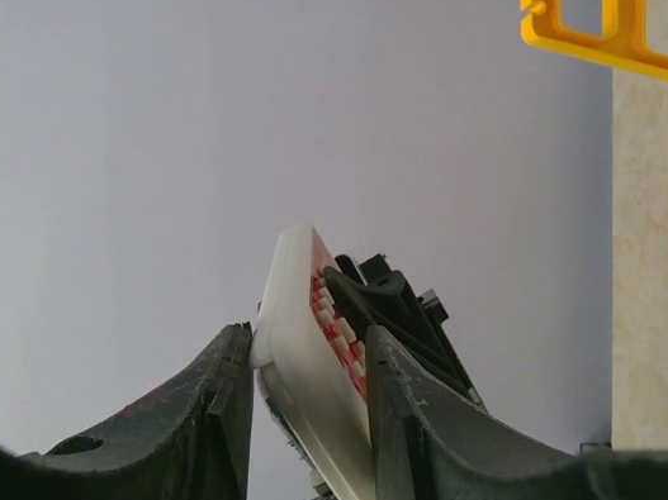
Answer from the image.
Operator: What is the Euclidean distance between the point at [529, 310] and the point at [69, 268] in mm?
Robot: 564
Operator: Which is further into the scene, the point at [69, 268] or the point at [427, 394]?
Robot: point at [69, 268]
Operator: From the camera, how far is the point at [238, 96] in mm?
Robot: 655
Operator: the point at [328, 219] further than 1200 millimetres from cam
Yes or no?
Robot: No
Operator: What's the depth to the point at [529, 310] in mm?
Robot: 683
